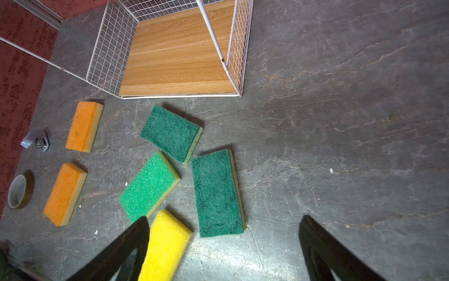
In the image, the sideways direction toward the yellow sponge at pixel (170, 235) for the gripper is left.
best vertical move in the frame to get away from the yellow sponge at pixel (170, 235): up
